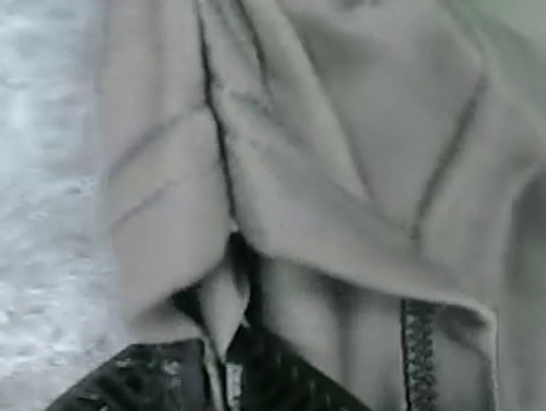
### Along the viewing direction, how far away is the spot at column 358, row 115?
132 mm.

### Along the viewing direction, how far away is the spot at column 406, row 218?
139 mm.

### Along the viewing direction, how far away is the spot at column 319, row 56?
127 mm.

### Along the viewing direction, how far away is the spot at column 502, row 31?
129 mm.

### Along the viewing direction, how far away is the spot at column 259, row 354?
121 mm.

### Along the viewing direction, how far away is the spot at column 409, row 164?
136 mm.

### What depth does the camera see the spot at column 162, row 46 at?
118 mm.

